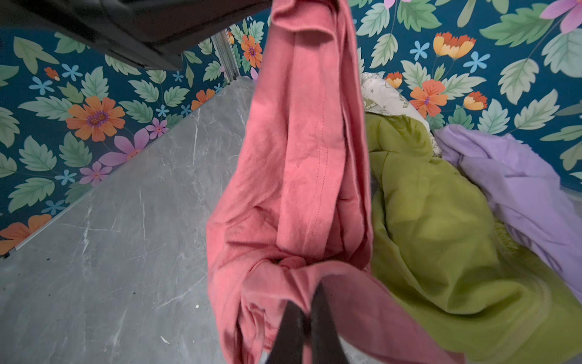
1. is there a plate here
no
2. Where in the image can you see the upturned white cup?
There isn't an upturned white cup in this view.
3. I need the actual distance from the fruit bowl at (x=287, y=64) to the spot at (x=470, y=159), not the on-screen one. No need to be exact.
I can't see the fruit bowl here.
